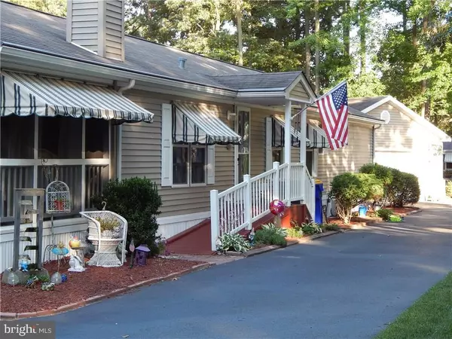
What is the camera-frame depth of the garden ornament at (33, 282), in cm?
754.3
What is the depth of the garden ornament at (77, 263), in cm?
866.4
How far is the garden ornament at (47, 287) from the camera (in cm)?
744.5
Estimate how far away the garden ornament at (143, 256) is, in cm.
943.8
